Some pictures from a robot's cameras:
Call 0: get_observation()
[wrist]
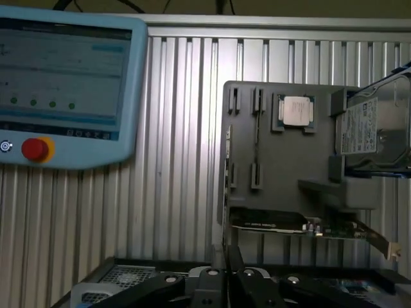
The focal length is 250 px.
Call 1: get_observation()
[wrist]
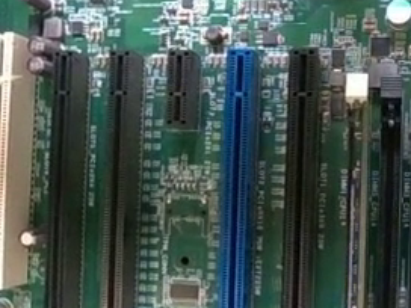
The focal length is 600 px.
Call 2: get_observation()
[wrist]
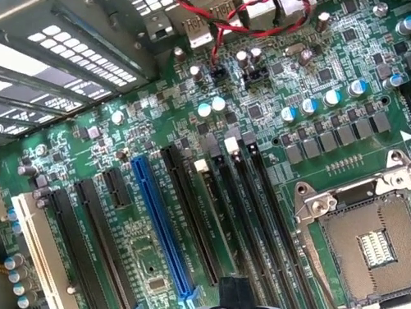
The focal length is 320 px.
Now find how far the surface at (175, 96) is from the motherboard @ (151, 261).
107 mm
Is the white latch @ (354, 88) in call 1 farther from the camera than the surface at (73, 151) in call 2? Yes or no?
no
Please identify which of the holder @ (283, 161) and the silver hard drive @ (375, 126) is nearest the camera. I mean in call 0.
the silver hard drive
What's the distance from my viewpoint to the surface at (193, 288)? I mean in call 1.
203 mm
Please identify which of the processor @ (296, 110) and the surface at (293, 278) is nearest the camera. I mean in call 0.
the surface at (293, 278)
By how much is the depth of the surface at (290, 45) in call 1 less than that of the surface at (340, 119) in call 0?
160 mm
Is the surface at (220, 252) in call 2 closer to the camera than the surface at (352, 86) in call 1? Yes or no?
no
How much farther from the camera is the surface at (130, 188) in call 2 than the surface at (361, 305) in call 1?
28 mm
